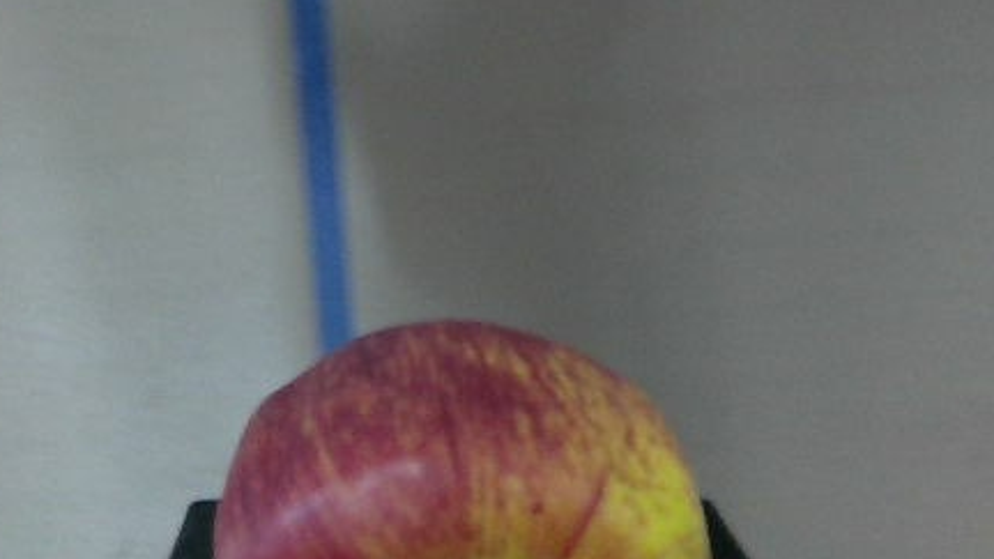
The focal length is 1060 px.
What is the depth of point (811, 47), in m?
0.28
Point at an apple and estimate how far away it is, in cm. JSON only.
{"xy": [459, 511], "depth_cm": 12.2}
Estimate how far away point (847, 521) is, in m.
0.31
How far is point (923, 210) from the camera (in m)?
0.29
